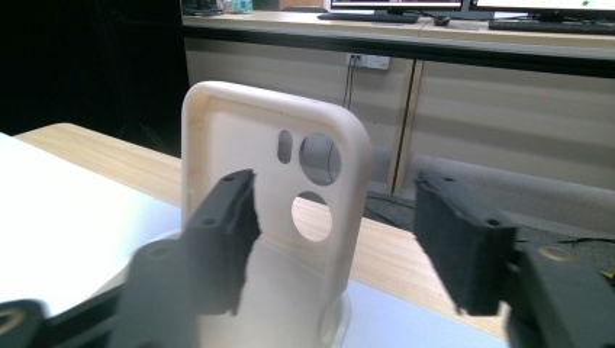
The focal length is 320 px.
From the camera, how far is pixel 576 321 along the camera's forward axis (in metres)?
0.048

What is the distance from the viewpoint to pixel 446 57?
2.594 feet

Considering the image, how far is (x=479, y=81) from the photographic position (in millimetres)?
1115

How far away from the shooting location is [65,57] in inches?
50.19

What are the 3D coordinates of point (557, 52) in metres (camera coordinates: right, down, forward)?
(0.574, -0.276, 0.715)

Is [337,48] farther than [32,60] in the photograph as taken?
No

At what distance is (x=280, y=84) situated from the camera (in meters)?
1.440

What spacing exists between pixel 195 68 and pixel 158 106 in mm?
341

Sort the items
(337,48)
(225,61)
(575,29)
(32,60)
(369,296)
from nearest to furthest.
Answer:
(369,296), (337,48), (575,29), (32,60), (225,61)

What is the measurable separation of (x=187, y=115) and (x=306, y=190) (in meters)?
0.057

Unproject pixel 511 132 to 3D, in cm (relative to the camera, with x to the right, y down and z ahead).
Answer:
(74.9, -14.9, 114.7)

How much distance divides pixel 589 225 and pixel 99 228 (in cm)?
158.7

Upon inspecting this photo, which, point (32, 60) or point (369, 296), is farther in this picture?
point (32, 60)

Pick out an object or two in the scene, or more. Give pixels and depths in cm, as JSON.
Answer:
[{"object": "case", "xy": [271, 180], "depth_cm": 11.9}]

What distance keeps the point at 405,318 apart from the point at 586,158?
4.116 feet

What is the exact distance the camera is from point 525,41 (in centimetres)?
91.6

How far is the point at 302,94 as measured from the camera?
141.7 centimetres

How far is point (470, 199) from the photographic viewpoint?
82 mm
